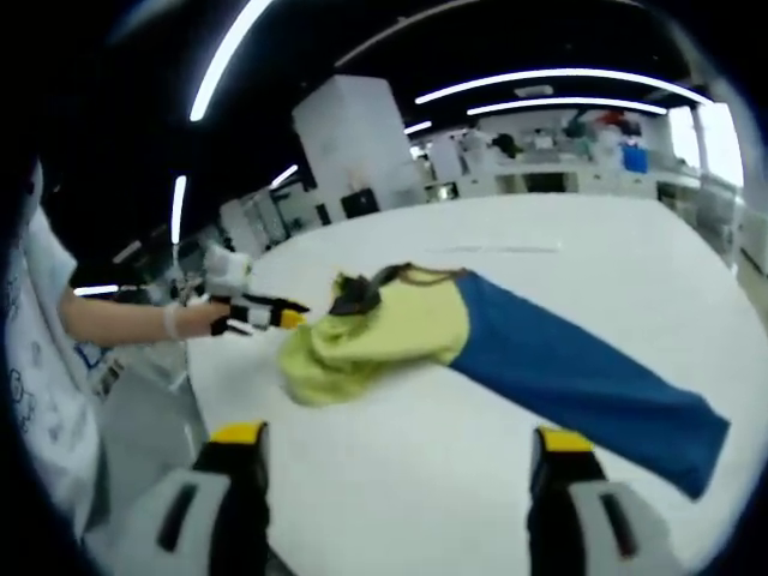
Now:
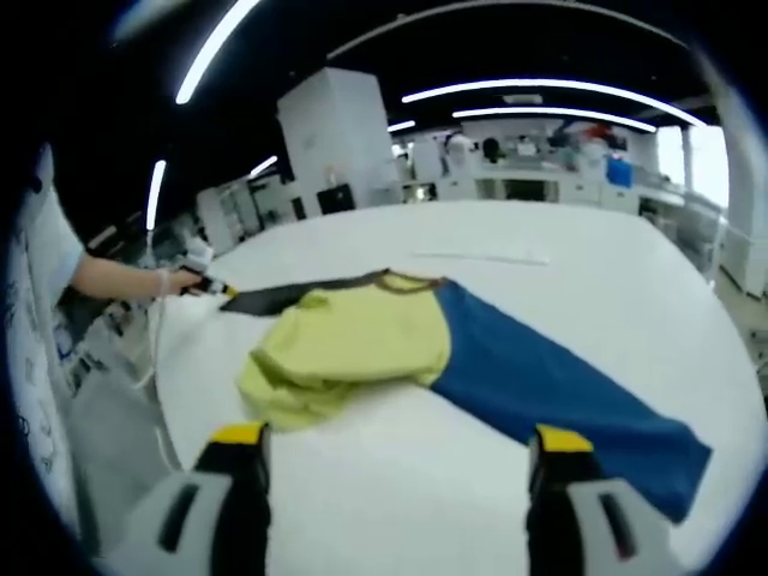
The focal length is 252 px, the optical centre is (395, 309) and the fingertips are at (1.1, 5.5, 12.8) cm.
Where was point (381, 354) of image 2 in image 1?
[404, 336]
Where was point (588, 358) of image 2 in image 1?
[600, 335]
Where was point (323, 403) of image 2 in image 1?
[351, 382]
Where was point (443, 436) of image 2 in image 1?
[461, 408]
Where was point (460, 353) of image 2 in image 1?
[478, 334]
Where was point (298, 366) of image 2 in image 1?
[329, 349]
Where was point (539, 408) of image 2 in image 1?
[554, 382]
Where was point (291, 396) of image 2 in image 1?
[322, 375]
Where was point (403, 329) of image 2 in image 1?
[425, 315]
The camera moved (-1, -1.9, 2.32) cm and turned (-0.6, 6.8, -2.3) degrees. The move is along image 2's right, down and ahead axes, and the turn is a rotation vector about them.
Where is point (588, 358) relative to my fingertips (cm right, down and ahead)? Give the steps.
Match in image 1: (600, 335)
Lens distortion: too large to triangulate
Depth ≈ 21.5 cm
Right of the camera ≈ 21.4 cm
Down from the camera ≈ 5.4 cm
Offset = (right, down, depth) − fingertips = (21.4, 5.4, 21.5) − (1.1, 5.5, 12.8) = (20.3, -0.1, 8.7) cm
Is that point where the fingertips would close? no
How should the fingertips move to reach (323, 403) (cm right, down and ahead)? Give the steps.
Match in image 1: (351, 382)
Lens distortion: too large to triangulate
Depth ≈ 23.8 cm
Right of the camera ≈ -7.3 cm
Down from the camera ≈ 9.7 cm
Offset = (right, down, depth) − fingertips = (-7.3, 9.7, 23.8) − (1.1, 5.5, 12.8) = (-8.4, 4.2, 11.0) cm
Is that point where the fingertips would close? no
